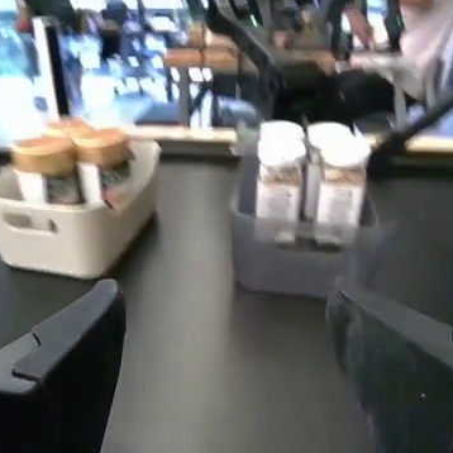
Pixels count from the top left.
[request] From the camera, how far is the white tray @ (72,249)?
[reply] ~39 cm
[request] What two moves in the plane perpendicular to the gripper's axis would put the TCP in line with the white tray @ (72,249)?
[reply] left by 12 cm; down by 10 cm
